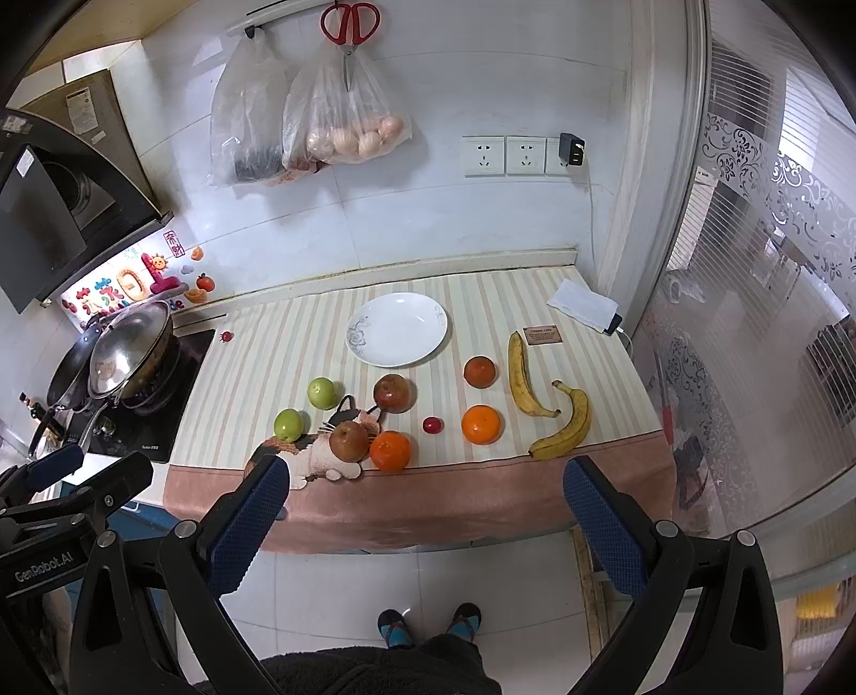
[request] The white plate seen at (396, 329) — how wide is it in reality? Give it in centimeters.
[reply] 21.2 centimeters
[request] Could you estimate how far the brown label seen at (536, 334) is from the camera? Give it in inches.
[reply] 25.6 inches
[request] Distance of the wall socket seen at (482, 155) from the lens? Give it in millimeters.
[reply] 572 millimeters
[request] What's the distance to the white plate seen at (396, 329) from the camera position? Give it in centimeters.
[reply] 69.5 centimeters
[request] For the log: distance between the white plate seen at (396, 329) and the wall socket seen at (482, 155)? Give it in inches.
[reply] 16.2 inches
